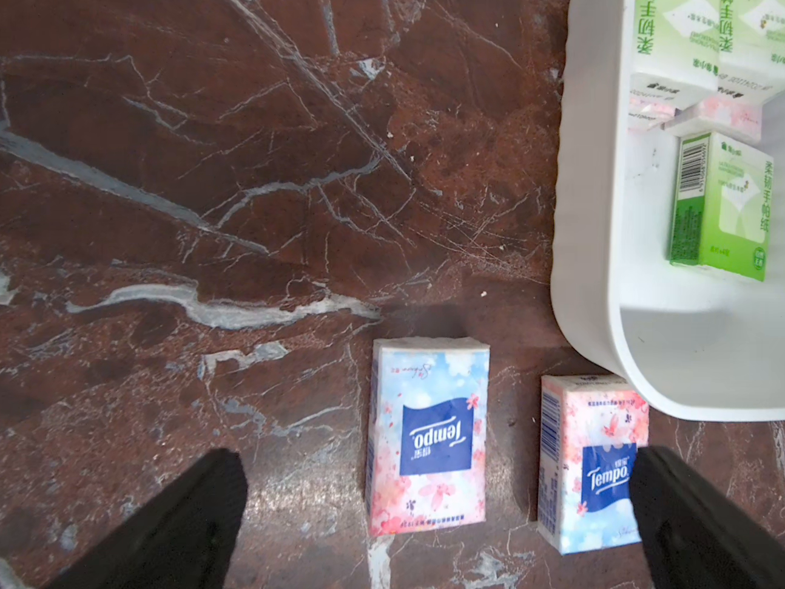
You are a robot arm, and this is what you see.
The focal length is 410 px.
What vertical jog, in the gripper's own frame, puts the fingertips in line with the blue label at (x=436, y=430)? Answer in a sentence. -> The gripper's vertical error to the blue label at (x=436, y=430), expressed in its own frame, is 61 millimetres down.
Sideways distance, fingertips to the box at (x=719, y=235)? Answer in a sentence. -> The left/right displacement of the box at (x=719, y=235) relative to the tool tip is 160 millimetres right.
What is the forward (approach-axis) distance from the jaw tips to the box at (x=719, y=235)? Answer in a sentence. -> The fingertips would come level with the box at (x=719, y=235) after a forward move of 142 millimetres.
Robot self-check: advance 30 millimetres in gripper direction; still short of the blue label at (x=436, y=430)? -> yes
